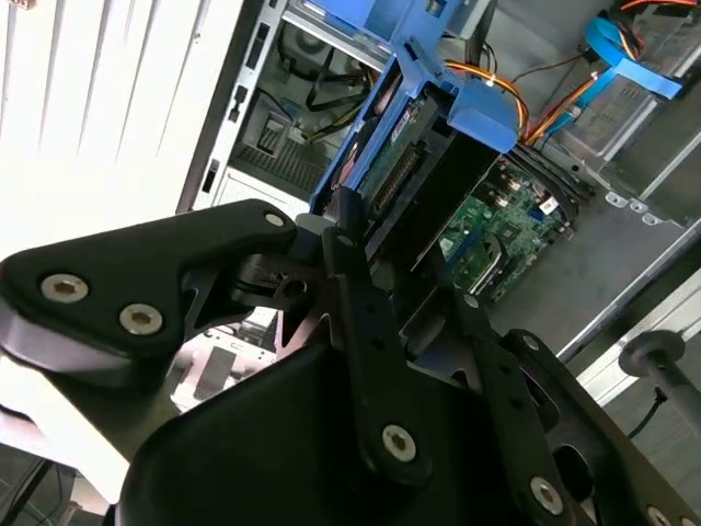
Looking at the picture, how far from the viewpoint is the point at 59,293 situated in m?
0.07

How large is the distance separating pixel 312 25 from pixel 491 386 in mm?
234

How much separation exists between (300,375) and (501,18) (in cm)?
41.6

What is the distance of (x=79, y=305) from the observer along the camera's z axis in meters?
0.07

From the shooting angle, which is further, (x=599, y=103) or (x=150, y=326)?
(x=599, y=103)

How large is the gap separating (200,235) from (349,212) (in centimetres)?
5.2

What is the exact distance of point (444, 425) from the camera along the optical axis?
0.08 meters

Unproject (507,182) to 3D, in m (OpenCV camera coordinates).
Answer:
(0.160, -0.079, 0.436)

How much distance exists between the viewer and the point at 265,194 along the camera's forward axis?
0.32 metres

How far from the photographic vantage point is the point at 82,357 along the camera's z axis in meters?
0.06

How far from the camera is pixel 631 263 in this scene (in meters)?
0.35

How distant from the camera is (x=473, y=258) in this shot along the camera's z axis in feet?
1.48

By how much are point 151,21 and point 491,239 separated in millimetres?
388

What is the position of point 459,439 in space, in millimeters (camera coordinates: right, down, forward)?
(20, 32, 78)

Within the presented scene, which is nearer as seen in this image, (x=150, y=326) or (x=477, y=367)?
(x=150, y=326)

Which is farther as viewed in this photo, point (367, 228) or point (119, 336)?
point (367, 228)

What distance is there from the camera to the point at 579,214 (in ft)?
1.51

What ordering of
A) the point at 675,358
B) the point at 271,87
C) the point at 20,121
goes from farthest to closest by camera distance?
1. the point at 675,358
2. the point at 20,121
3. the point at 271,87

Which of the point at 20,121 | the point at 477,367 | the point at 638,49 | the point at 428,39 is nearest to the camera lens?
the point at 477,367

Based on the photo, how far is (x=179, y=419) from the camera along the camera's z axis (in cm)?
6.2

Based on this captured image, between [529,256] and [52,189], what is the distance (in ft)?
1.81

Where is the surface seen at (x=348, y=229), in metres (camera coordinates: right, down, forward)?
(0.000, -0.009, 0.121)
